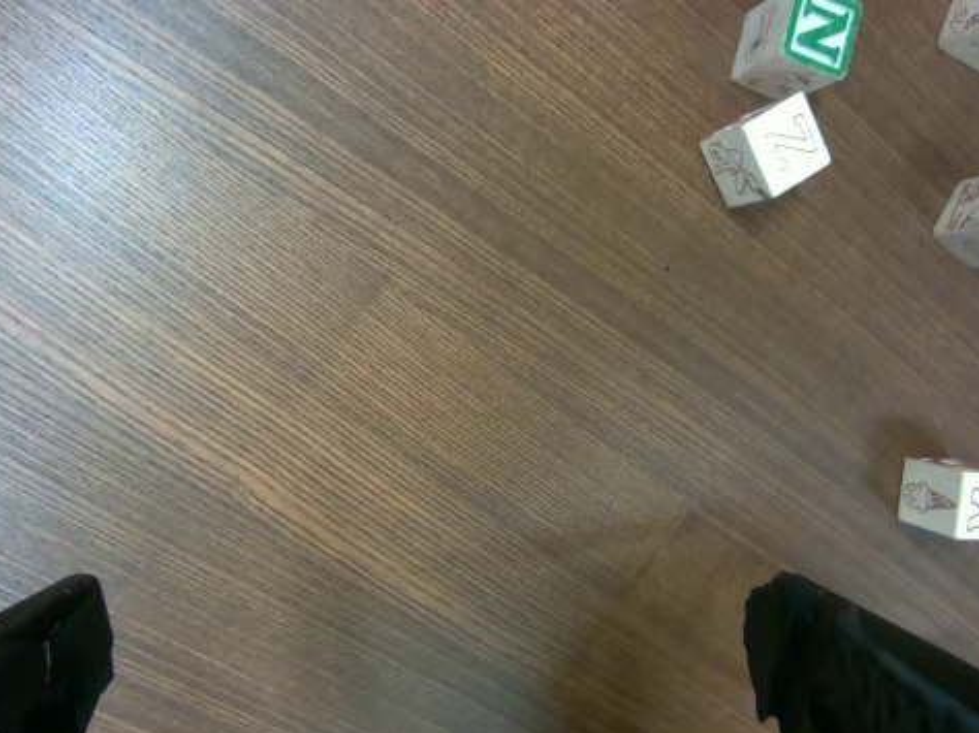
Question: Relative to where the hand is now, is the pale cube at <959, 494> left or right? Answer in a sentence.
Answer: Pretty sure it's right.

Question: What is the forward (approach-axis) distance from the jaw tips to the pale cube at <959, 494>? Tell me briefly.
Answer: Still 0.162m.

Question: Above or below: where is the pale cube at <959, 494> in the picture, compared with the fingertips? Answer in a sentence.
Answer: In the picture, the pale cube at <959, 494> is above the fingertips.

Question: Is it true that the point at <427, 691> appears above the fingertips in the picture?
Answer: No.

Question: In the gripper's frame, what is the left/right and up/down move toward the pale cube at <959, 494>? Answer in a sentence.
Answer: You'd move 0.223m right and 0.099m down.

